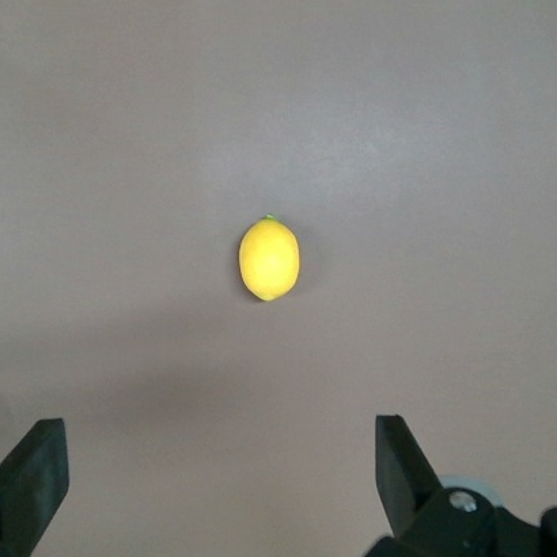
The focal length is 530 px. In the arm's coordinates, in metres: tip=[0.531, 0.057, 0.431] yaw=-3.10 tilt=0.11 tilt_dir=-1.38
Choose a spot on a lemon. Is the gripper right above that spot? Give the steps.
Lemon: pixel (271, 247)
Spot straight below the gripper: (250, 284)
Error right in the picture ≈ 0.023 m
Error up in the picture ≈ 0.039 m
Picture right, in the arm's axes = (cos(yaw), sin(yaw)) = (cos(-3.10), sin(-3.10)) = (-0.999, -0.042)
Picture up, in the arm's axes = (-sin(yaw), cos(yaw)) = (0.042, -0.999)
Move = error right × picture right + error up × picture up = 0.023 × (-0.999, -0.042) + 0.039 × (0.042, -0.999) = (-0.021, -0.040) m
Target = tip + move = (0.531, 0.057) + (-0.021, -0.040) = (0.510, 0.017) m
Length of the move = √((-0.021)² + (-0.040)²) = 0.045 m
Lined up (within 0.02 m)? 0.045 ≥ 0.02, so no
